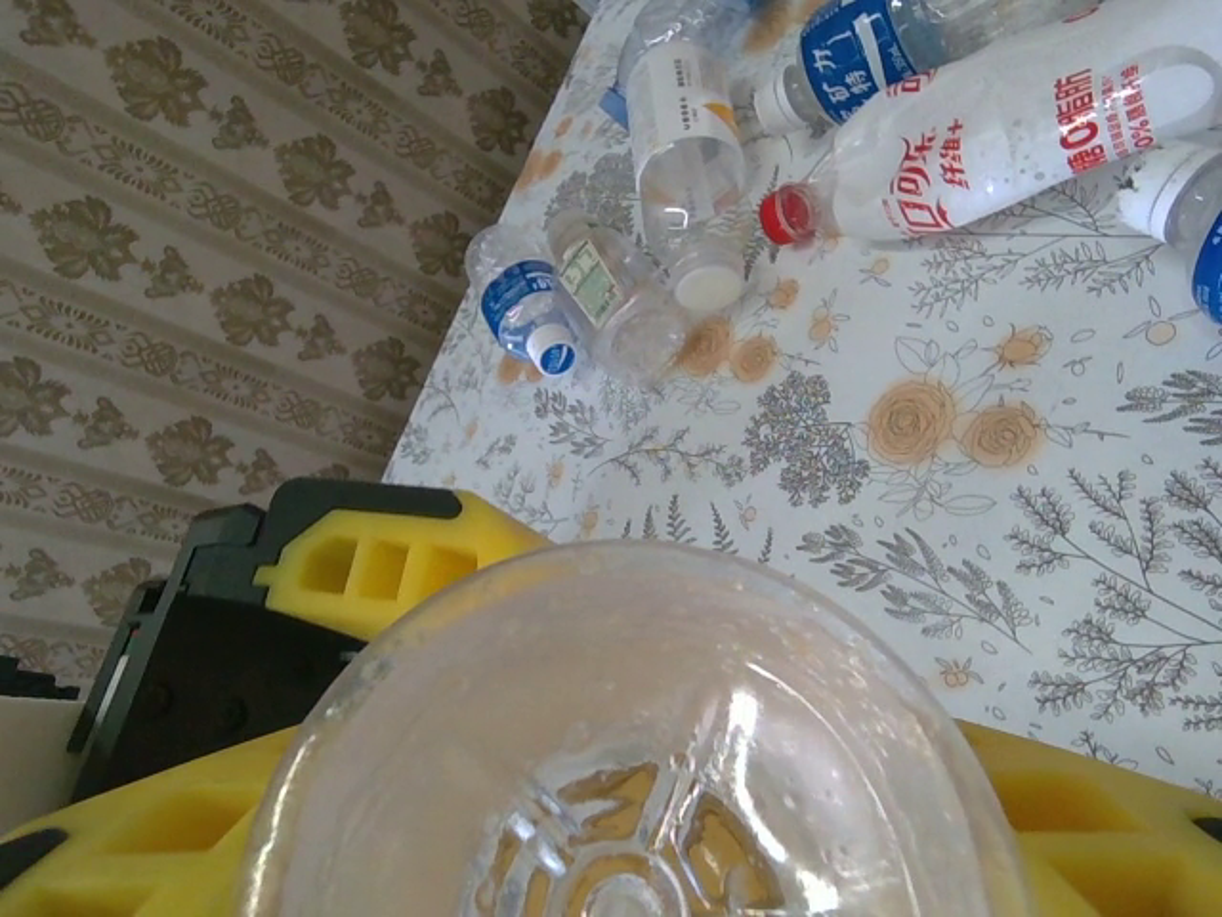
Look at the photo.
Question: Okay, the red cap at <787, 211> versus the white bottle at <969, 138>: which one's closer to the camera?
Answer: the white bottle

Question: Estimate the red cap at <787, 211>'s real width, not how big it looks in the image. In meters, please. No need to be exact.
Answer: 0.03 m

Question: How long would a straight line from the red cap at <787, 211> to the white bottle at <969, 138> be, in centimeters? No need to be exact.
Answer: 11 cm

